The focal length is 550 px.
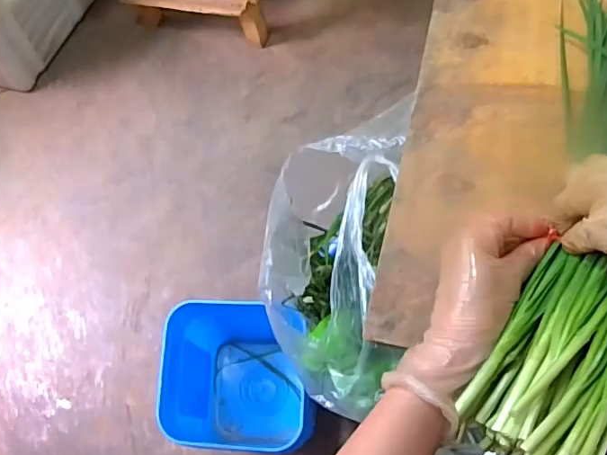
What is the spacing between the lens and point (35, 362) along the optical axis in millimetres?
1091

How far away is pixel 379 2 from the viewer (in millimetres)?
1381

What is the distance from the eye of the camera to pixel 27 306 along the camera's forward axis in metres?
1.154

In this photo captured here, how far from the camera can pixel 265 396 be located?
0.983 metres

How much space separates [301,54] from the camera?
133.5 centimetres

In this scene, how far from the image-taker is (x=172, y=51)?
140.9cm

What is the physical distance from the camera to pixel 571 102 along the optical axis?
1.600 feet

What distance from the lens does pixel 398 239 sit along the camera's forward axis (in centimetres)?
46.4
